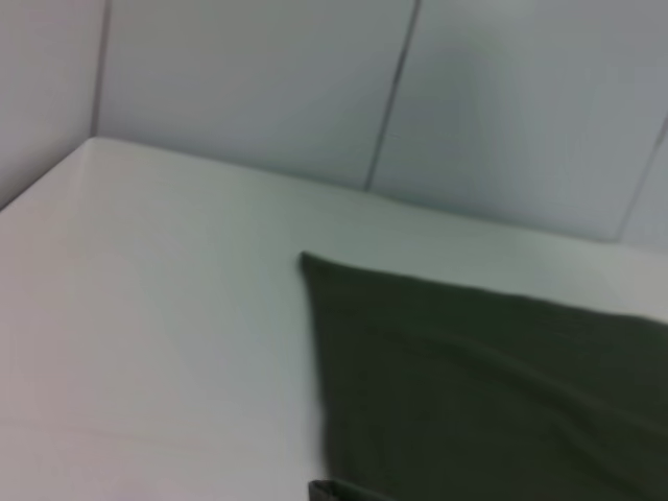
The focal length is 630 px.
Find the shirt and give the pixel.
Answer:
(491, 387)

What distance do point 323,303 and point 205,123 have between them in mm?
430

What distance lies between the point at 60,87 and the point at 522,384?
57.6 cm

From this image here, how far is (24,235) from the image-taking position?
0.536m

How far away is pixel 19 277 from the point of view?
1.541 feet

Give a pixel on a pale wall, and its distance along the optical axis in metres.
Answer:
[262, 85], 0.860 metres

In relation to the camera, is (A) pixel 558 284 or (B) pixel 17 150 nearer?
(B) pixel 17 150

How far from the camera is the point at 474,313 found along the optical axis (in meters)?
0.598

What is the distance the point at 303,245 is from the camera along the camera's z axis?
663 mm

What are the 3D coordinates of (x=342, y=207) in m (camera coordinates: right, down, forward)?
(0.021, -0.062, 0.819)

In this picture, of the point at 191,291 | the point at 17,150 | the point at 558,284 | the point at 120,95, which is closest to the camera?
the point at 191,291

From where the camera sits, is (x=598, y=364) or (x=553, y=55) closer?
(x=598, y=364)

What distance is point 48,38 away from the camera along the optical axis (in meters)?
0.650

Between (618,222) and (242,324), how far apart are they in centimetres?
71.0

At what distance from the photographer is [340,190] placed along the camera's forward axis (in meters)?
0.886

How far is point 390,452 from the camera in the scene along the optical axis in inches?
14.91

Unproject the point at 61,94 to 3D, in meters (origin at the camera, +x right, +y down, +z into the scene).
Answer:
(-0.299, -0.181, 0.723)

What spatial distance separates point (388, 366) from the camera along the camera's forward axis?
469 millimetres

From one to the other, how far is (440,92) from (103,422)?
0.675 metres
